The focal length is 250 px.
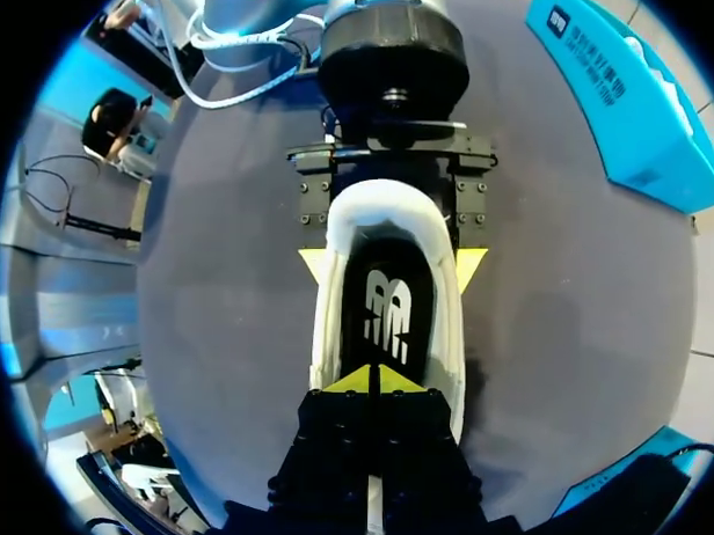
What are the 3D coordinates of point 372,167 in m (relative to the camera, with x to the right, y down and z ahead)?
(0.013, -0.089, 0.204)

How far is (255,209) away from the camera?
0.736ft

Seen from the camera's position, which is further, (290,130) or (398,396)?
(290,130)

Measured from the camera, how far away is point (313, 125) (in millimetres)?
221

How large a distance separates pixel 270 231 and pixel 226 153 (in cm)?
13.2

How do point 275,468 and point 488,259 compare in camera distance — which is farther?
point 275,468

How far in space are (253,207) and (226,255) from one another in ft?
0.183

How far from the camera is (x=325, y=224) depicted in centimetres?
14.9

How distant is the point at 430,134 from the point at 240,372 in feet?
0.859

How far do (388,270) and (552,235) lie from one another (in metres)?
0.161

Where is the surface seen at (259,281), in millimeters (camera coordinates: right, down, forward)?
(-92, 13, 216)

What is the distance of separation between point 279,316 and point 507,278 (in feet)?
0.655

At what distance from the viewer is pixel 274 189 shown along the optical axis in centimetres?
22.2

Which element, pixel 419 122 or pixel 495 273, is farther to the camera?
pixel 495 273

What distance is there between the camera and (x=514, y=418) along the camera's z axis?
16.0 cm

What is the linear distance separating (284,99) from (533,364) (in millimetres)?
387

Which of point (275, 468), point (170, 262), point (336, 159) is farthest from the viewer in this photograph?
point (170, 262)

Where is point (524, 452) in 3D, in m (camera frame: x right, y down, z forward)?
(0.169, 0.191, 0.151)

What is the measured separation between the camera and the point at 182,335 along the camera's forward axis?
0.234 metres

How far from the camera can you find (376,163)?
204mm

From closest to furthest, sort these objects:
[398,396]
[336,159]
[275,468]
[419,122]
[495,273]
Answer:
[398,396] → [419,122] → [336,159] → [495,273] → [275,468]

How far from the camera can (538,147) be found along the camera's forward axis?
6.87 inches

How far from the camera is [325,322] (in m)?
0.114
